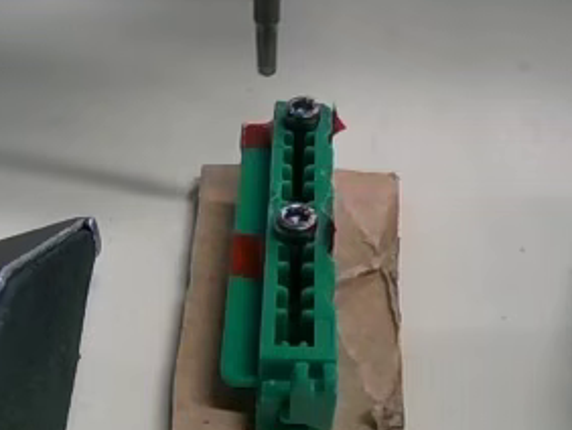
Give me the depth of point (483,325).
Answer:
106 mm
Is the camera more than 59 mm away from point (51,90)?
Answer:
yes
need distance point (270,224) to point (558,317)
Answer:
43 mm
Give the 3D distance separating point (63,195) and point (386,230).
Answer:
49 mm
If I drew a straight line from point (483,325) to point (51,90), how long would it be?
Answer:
81 mm
